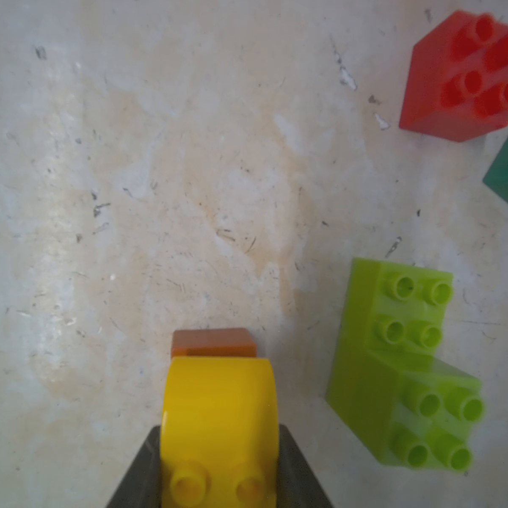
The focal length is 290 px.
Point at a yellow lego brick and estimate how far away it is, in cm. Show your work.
Pixel: (219, 409)
Endpoints: (161, 432), (278, 432)
Size in the image = 278 - 161 = 117 px
Actual size ≈ 3.1 cm
Depth = focal length · actual size / size in the image = 290 · 3.1 / 117 = 7.7 cm
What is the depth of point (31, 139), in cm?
10.6
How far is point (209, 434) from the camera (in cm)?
7.2
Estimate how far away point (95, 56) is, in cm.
10.5
